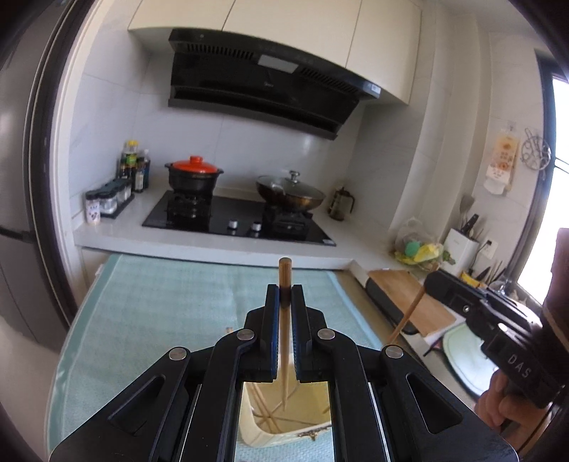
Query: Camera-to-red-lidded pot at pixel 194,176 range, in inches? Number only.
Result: 29.6
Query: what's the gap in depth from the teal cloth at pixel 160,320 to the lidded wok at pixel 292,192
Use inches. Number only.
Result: 17.0
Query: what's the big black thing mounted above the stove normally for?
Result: sucking away cooking smoke and fumes
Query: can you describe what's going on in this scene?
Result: a black gripper is holding a thin wooden stick upright over a pale yellow container in a kitchen. behind it there's a white counter with a black stove, a couple of pots and some bottles, with a dark range hood above. a hand is partly visible at the right edge next to another black gripper.
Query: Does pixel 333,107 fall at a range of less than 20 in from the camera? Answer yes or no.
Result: No
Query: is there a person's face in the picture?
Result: no, no face is visible
